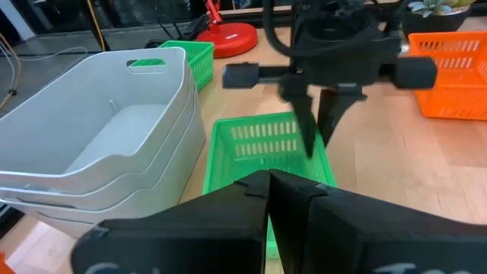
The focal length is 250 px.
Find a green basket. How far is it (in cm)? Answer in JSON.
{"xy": [256, 144], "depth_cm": 31.1}
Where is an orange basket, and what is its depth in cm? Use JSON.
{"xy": [455, 100], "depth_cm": 30.3}
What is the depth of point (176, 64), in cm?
33.4
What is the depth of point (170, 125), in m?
0.256
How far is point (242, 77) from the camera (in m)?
0.226
